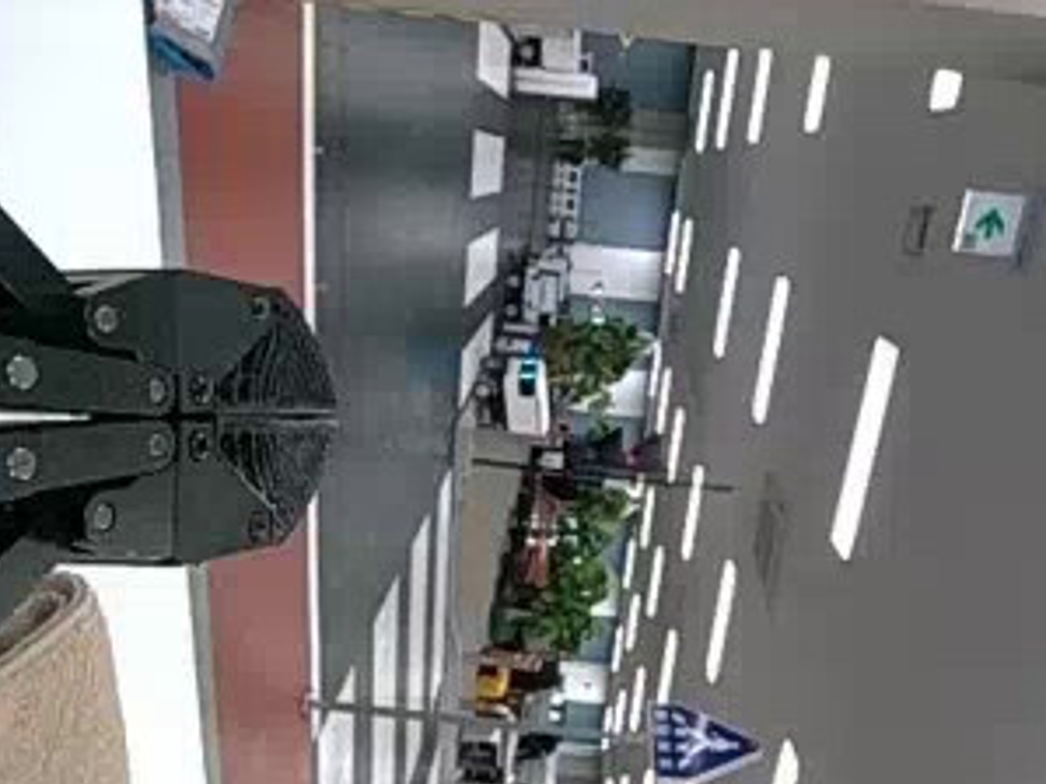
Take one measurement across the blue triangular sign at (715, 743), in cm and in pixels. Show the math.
True span ~ 44.6 cm
Edges: (655, 743), (757, 743)
Span in the image = 757 - 655 = 102 px
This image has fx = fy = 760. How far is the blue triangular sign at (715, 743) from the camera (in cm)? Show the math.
Distance = focal length * true span / span in the image = 760 * 44.6 / 102 = 332.3 cm
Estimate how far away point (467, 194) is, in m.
6.193
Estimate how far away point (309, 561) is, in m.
3.340
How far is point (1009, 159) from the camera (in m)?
3.030
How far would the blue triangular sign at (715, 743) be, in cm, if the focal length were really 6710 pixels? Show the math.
Distance = focal length * true span / span in the image = 6710 * 44.6 / 102 = 2934.0 cm
